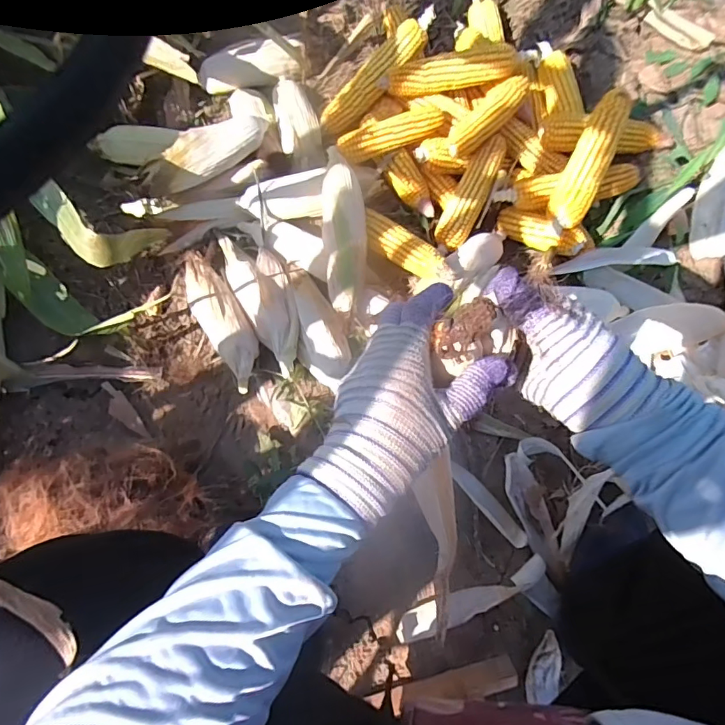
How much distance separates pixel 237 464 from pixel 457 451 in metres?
0.319

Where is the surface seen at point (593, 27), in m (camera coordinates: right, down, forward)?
(0.369, -0.534, 0.761)

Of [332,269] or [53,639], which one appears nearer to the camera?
[53,639]

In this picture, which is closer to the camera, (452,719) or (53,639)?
(53,639)

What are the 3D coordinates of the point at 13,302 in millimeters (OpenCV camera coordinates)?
(-497, -85, 678)

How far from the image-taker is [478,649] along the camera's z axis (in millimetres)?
604

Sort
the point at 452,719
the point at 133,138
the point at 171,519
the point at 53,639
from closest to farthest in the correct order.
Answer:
the point at 53,639, the point at 452,719, the point at 171,519, the point at 133,138

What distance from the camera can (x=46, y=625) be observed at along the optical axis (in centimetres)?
24.2

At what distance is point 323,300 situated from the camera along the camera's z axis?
711 millimetres

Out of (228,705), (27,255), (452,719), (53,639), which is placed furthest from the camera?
(27,255)

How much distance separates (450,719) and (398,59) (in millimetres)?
819

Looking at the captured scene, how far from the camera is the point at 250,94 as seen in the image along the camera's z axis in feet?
2.601

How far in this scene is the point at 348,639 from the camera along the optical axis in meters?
0.621

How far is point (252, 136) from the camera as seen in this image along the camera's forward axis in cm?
73.9

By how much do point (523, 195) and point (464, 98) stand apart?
222 millimetres

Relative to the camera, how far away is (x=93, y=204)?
77.1cm

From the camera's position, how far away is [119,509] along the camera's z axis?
556 millimetres

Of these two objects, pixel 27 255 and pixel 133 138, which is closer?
pixel 27 255

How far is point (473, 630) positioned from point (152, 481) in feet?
1.469

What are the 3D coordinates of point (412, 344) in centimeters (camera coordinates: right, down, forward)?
(3.0, -1.1, 29.0)

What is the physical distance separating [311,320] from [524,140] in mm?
428

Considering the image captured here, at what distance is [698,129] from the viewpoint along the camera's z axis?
72.2 cm

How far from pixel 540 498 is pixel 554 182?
1.427 ft
